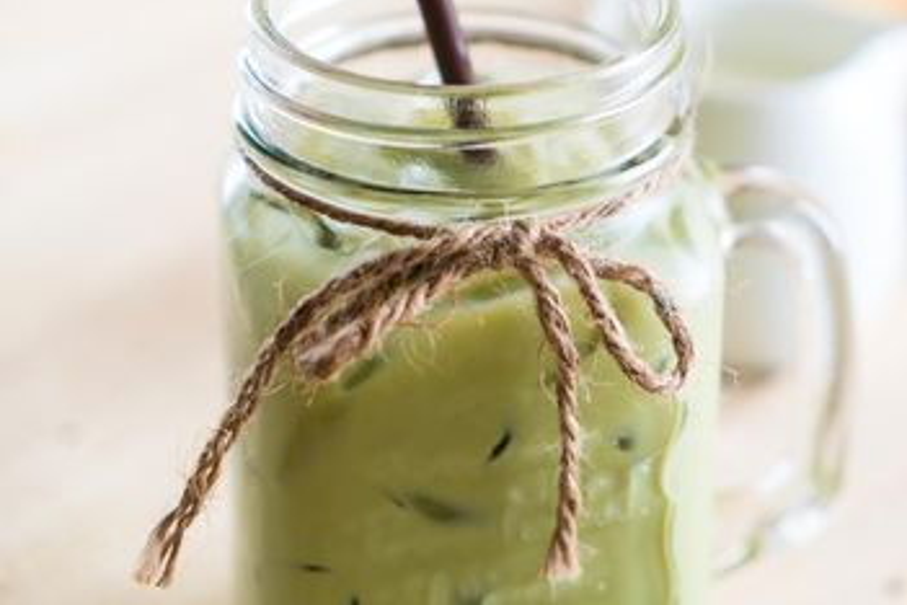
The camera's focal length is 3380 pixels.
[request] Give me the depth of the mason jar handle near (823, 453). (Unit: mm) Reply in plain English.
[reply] The estimated depth of the mason jar handle near (823, 453) from the camera is 612 mm.
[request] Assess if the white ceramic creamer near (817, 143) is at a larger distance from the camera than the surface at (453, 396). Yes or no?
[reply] yes
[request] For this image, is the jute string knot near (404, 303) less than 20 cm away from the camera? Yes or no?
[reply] no
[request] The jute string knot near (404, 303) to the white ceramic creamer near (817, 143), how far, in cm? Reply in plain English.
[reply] The distance separating the jute string knot near (404, 303) and the white ceramic creamer near (817, 143) is roughly 17.1 cm.
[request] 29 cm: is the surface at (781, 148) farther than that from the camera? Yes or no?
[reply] yes
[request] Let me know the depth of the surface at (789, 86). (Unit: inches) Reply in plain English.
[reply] The depth of the surface at (789, 86) is 25.9 in.
